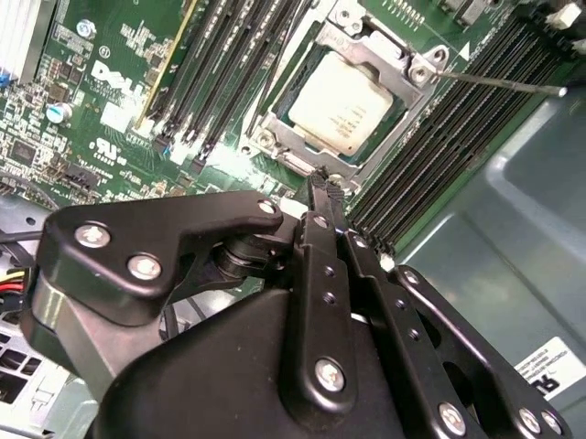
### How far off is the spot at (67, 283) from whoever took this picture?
6.6 centimetres

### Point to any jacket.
Not in frame

